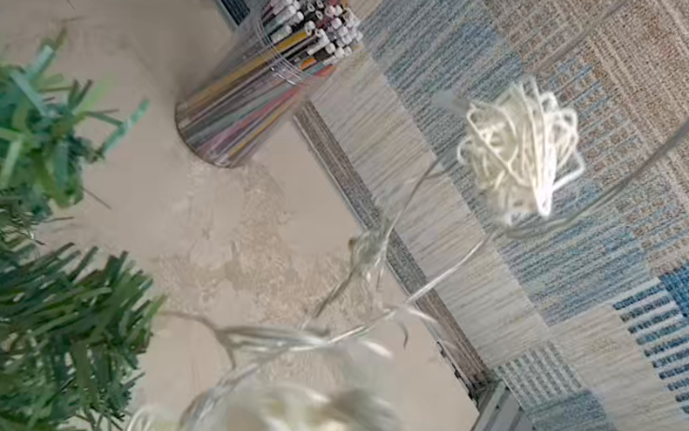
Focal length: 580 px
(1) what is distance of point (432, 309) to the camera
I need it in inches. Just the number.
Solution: 28.8
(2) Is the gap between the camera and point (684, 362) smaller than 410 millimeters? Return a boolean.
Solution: false
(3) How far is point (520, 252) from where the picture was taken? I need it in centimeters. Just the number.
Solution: 65.6
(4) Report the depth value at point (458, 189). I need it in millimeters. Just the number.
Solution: 676
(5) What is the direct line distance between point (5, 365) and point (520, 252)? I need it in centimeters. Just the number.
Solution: 55.7
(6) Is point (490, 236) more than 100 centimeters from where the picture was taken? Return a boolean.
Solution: false
